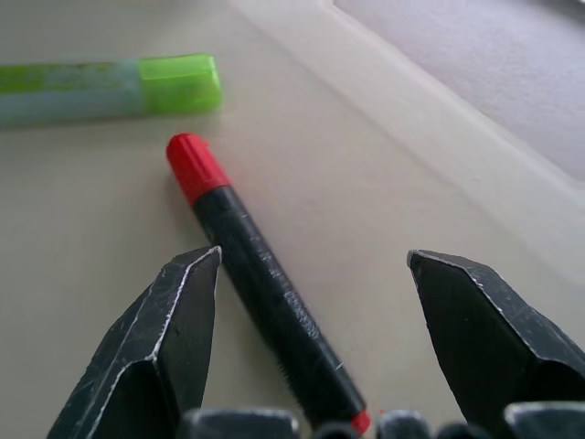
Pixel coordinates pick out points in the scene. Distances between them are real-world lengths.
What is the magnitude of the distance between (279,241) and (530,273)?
10.0cm

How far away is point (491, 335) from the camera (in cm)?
6.7

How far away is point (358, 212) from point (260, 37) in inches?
4.44

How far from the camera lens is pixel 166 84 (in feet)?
0.515

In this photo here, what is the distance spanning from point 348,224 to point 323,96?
0.070 meters

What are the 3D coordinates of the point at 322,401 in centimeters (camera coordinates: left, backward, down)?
(-1.0, -10.7, 5.4)

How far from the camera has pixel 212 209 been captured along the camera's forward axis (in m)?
0.132

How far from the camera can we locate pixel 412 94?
18.2 cm

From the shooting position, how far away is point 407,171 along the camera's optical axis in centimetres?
15.8

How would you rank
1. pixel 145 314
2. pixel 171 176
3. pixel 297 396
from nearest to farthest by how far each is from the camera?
pixel 145 314
pixel 297 396
pixel 171 176

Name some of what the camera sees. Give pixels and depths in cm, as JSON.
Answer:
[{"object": "red marker", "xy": [260, 284], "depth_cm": 12.0}]

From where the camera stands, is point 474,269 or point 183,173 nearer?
point 474,269

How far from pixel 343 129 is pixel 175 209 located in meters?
0.083

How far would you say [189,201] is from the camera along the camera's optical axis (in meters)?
0.138

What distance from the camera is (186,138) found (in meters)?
0.143

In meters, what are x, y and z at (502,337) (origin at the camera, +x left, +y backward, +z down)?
(-0.038, -0.064, 0.021)

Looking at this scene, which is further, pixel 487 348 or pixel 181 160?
pixel 181 160

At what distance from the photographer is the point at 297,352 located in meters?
0.112
